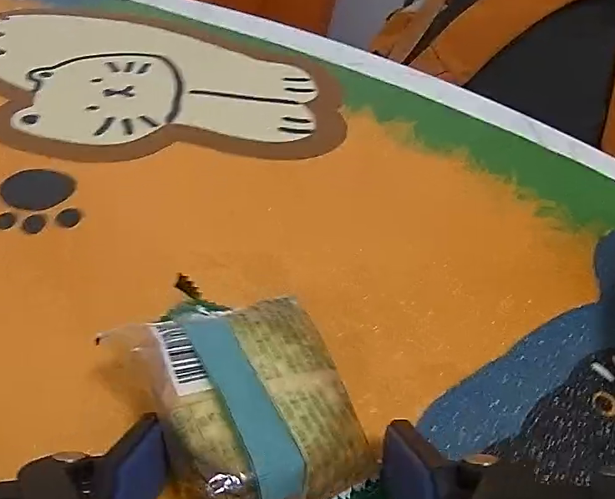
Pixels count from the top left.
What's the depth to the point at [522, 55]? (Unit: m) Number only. 0.548
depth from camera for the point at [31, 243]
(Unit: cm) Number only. 22.7
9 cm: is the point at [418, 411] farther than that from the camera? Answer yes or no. yes
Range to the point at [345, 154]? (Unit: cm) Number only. 29.4
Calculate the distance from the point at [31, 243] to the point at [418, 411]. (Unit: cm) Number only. 15.7
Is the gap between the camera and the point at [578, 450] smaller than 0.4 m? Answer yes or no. yes
